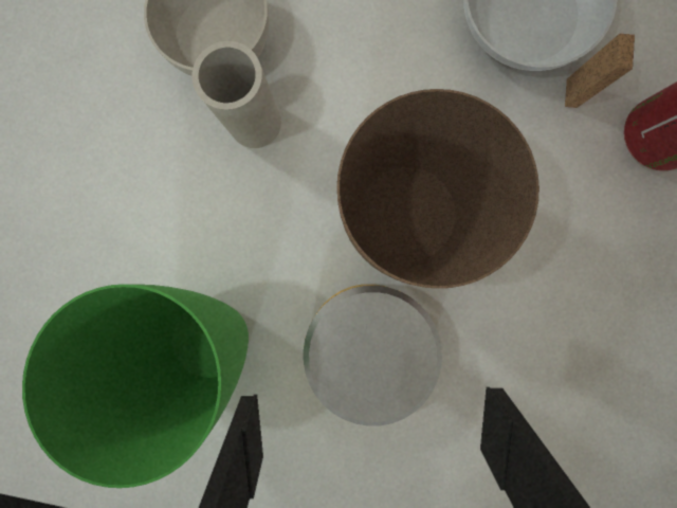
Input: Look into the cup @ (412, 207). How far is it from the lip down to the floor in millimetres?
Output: 80
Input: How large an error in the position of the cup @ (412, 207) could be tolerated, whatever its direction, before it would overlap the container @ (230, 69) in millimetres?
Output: 61
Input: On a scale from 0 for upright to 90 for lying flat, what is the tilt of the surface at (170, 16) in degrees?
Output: 30
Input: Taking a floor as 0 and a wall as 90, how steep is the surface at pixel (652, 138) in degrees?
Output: 90
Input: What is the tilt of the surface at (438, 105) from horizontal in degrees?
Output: 88
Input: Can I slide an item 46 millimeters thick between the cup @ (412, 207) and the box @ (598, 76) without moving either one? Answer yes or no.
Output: yes
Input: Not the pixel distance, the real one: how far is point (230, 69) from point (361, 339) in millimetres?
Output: 181
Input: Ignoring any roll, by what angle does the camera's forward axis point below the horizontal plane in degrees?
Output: 87
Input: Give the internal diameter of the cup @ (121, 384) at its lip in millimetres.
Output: 80
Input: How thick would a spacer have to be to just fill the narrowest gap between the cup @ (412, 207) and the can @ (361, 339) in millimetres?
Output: 9
